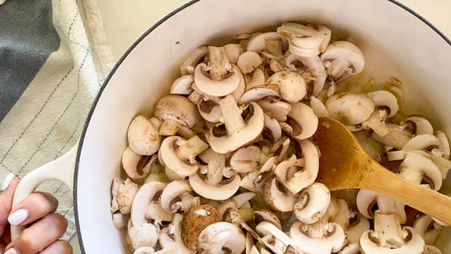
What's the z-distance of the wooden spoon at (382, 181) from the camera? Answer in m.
That's 0.545 m.
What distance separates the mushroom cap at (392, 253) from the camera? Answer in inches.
It's about 21.6 in away.
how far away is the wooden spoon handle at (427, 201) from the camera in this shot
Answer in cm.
52.7 cm or so.
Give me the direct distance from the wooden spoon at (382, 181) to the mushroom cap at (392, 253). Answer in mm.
~49 mm
